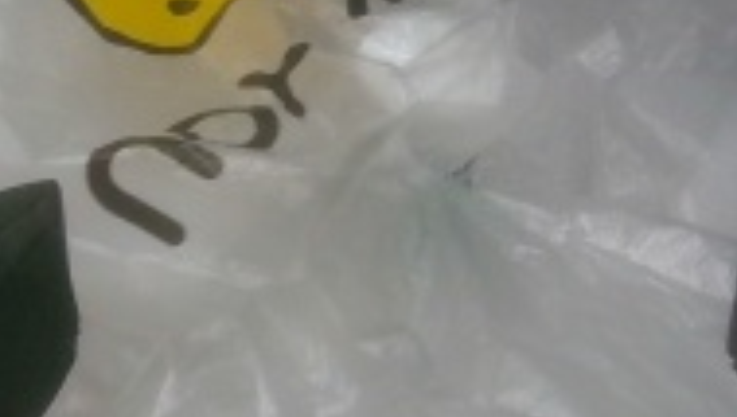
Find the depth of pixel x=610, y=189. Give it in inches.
around 11.1 in
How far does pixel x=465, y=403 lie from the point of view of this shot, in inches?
around 9.0 in
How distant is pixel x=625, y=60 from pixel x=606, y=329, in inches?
around 4.6 in
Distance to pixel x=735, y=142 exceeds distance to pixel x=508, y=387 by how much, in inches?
around 2.6 in
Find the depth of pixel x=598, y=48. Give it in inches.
around 12.6 in
